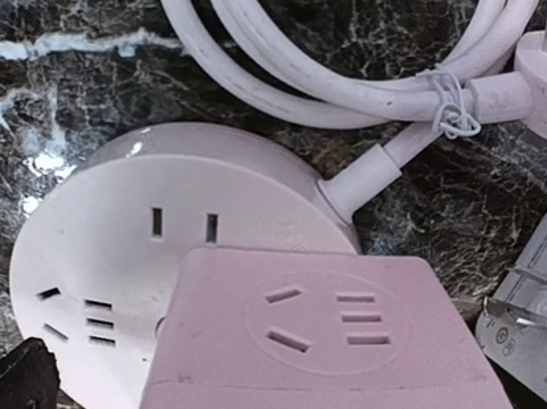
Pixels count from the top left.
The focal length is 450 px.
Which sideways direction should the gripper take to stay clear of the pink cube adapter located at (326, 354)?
Left.
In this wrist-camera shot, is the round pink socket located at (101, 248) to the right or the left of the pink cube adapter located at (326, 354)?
Left.
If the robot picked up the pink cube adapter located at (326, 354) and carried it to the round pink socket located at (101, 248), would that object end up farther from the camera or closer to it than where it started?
Farther.
